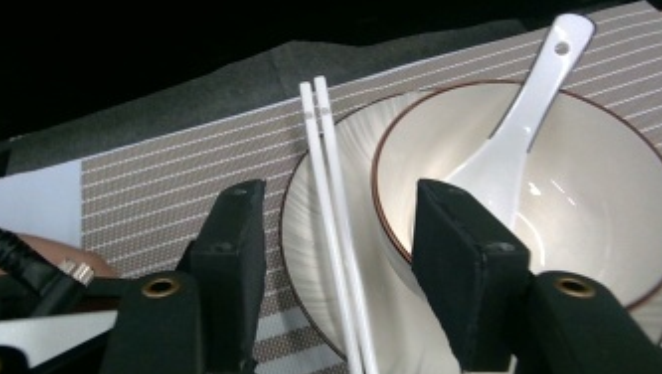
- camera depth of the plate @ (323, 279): 22cm
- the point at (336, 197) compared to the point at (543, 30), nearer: the point at (336, 197)
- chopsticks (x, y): (336, 239)
